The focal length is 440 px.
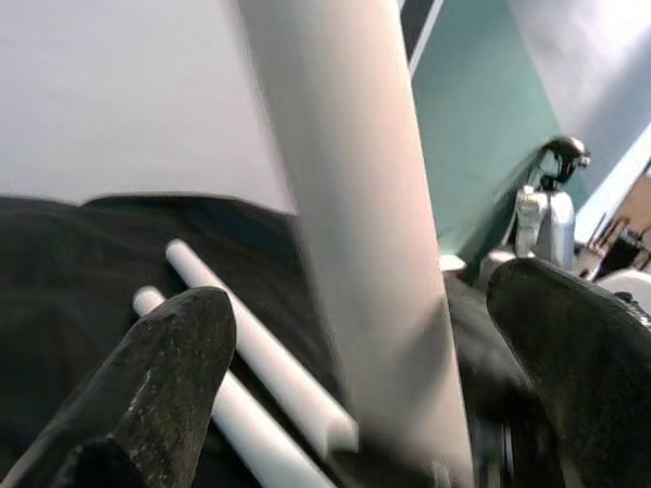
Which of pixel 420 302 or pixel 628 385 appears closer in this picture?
pixel 628 385

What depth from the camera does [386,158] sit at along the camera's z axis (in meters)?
0.091

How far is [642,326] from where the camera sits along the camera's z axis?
0.067 m

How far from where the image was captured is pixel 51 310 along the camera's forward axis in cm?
32.8

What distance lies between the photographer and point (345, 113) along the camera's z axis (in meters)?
0.088

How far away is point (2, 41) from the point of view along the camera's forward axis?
44.2cm

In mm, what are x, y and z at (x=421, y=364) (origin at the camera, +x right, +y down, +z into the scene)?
(22, 28, 102)

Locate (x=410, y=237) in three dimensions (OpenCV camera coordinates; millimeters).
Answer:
(19, -1, 98)

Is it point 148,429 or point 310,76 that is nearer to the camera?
point 148,429

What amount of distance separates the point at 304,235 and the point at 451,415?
5.6 centimetres

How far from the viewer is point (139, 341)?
7.0 cm

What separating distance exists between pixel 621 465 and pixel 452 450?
0.047 m

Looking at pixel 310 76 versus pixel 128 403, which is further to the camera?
pixel 310 76

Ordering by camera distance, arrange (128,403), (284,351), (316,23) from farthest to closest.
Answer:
(284,351) → (316,23) → (128,403)

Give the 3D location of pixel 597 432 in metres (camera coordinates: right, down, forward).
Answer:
(0.042, 0.029, 0.067)

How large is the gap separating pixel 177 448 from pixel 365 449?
56mm

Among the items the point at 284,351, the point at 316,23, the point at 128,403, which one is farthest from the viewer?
the point at 284,351

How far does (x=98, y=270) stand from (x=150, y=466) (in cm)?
36.7

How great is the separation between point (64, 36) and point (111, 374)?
540 millimetres

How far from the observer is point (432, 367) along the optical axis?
10.8 cm

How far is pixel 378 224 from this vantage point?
0.095 meters

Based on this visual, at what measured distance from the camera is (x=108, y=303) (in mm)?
353

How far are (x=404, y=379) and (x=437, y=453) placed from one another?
2.0 cm
